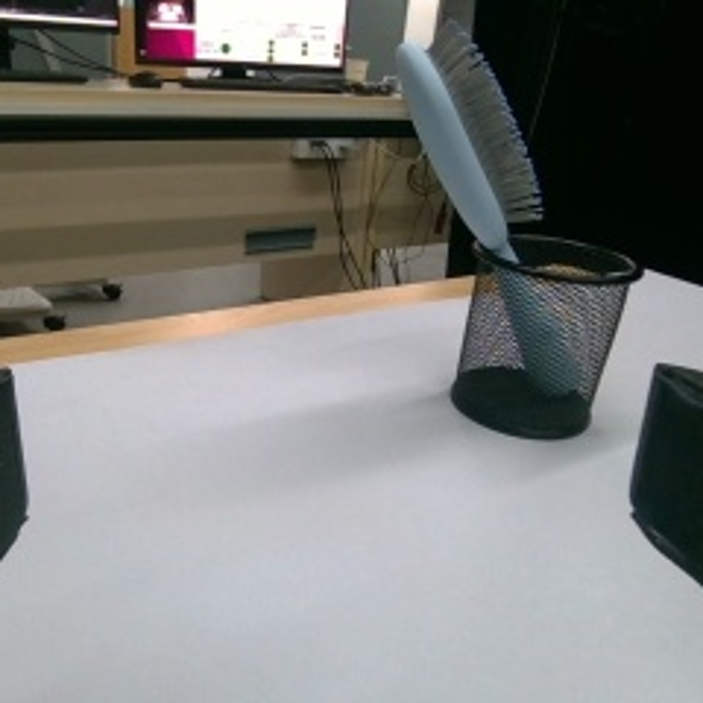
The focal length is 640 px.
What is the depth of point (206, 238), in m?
1.602
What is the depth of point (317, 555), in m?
0.268
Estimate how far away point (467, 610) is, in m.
0.244
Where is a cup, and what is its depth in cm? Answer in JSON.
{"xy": [549, 300], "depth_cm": 32.9}
